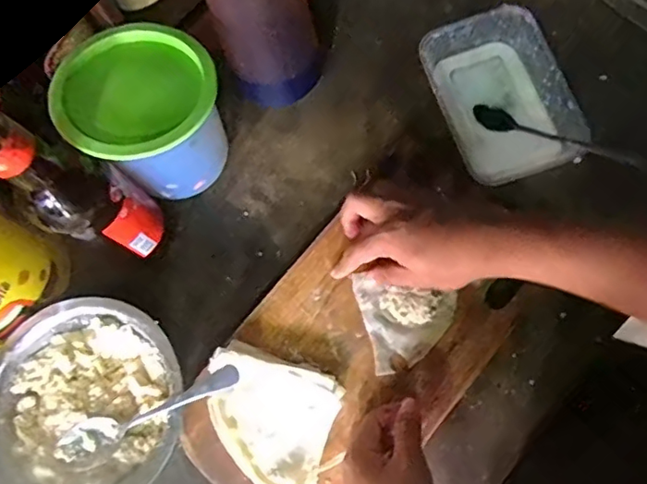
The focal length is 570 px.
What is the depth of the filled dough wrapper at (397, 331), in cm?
51.4
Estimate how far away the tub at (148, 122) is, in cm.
50.9
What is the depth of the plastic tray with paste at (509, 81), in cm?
56.0
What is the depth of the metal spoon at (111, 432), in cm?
49.2
